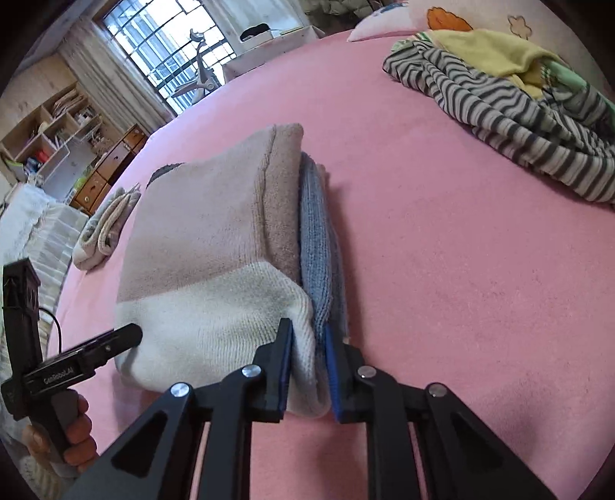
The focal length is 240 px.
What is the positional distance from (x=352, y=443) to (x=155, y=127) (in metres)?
2.674

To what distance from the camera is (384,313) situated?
0.444 feet

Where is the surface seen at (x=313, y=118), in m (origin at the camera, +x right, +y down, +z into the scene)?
(0.007, -0.224, 0.310)

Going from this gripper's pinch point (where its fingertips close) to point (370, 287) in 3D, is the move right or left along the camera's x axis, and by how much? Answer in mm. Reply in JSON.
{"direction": "right", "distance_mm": 39}

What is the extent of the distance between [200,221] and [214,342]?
0.091 m

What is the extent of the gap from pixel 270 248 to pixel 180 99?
2.592m

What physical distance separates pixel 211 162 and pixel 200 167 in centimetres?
1.4

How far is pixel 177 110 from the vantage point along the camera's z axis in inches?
68.12

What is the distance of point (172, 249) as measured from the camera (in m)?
0.158

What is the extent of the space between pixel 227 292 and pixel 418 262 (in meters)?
0.121

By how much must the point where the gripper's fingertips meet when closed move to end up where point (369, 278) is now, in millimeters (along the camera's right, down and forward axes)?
(39, -27, 22)

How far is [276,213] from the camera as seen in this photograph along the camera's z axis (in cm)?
14.1

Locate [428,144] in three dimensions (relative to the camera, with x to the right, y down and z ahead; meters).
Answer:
(0.125, -0.127, 0.201)

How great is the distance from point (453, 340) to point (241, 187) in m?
0.169

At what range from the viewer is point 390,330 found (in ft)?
0.422

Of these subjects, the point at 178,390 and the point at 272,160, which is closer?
the point at 178,390

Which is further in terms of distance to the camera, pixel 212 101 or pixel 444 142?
pixel 212 101

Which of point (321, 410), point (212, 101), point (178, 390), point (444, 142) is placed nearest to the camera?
point (178, 390)

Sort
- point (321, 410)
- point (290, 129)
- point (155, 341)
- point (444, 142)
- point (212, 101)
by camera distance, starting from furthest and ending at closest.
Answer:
1. point (212, 101)
2. point (444, 142)
3. point (290, 129)
4. point (155, 341)
5. point (321, 410)

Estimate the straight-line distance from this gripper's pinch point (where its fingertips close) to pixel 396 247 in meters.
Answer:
0.081

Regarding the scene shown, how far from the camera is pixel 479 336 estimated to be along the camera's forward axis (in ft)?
0.338

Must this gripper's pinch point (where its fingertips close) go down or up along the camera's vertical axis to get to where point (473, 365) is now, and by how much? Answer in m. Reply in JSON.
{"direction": "down", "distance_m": 0.018}

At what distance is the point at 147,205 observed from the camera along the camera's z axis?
20.1 centimetres

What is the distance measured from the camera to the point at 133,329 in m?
0.140

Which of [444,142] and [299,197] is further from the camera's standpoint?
[444,142]

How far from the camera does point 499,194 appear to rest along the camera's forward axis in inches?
5.46

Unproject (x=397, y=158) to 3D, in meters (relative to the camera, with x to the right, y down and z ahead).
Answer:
(0.088, -0.105, 0.203)
